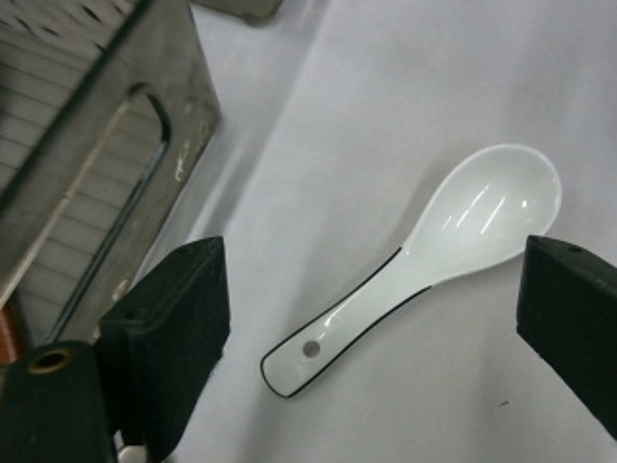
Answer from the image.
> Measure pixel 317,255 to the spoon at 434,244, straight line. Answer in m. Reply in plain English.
In the real scene, pixel 317,255 and the spoon at 434,244 are separated by 0.046 m, point to point.
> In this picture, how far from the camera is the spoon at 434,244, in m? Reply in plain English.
The spoon at 434,244 appears at a camera distance of 0.157 m.
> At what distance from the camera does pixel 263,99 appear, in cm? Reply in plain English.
The estimated depth of pixel 263,99 from the camera is 19.1 cm.
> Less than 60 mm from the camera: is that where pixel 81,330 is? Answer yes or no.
No
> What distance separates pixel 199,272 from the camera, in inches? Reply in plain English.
Pixel 199,272 is at a depth of 3.0 in.
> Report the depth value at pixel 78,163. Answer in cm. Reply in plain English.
Measured from the camera, pixel 78,163 is 10.8 cm away.
